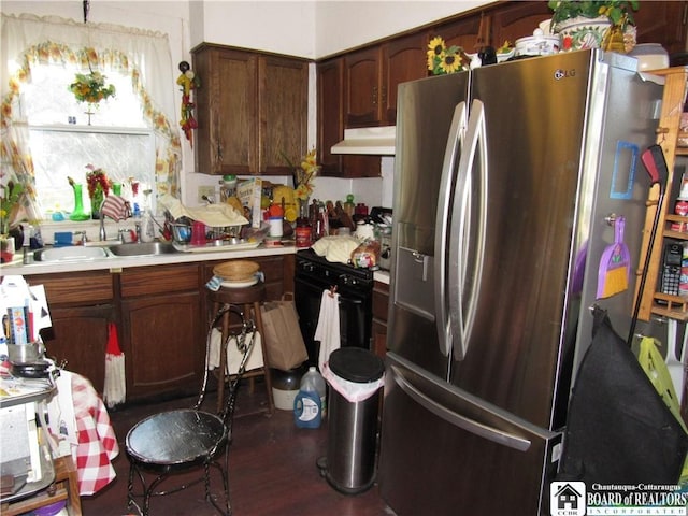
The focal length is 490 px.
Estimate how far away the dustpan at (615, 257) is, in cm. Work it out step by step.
Opposite edges: (619, 215), (611, 297)
True span ≈ 24.2 cm
Span in the image = √((619 - 611)² + (297 - 215)²) = 82 px
Depth = focal length · true span / span in the image = 490 · 24.2 / 82 = 144.6 cm
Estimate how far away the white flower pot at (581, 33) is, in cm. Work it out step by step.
Opposite edges: (553, 29), (610, 25)
True span ≈ 16.8 cm
Span in the image = √((610 - 553)² + (29 - 25)²) = 57 px
Depth = focal length · true span / span in the image = 490 · 16.8 / 57 = 144.4 cm
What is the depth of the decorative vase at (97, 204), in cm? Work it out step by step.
Opposite edges: (100, 185), (92, 218)
True span ≈ 21.9 cm
Span in the image = √((100 - 92)² + (218 - 185)²) = 34 px
Depth = focal length · true span / span in the image = 490 · 21.9 / 34 = 315.6 cm
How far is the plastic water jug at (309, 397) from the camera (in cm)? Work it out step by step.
Opposite edges: (312, 366), (308, 428)
True span ≈ 34.1 cm
Span in the image = √((312 - 308)² + (428 - 366)²) = 62 px
Depth = focal length · true span / span in the image = 490 · 34.1 / 62 = 269.5 cm
